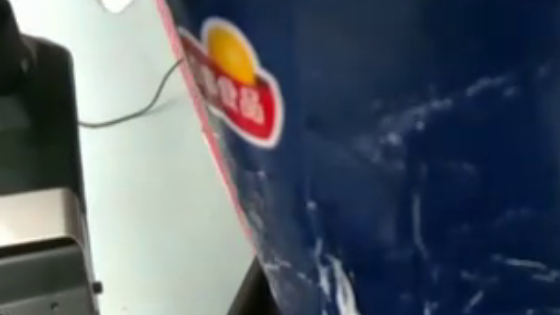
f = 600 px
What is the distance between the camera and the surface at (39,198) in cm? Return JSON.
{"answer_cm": 45}

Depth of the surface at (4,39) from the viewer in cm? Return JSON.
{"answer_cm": 50}

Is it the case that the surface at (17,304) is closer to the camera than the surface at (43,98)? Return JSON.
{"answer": true}

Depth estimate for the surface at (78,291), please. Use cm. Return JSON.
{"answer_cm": 43}

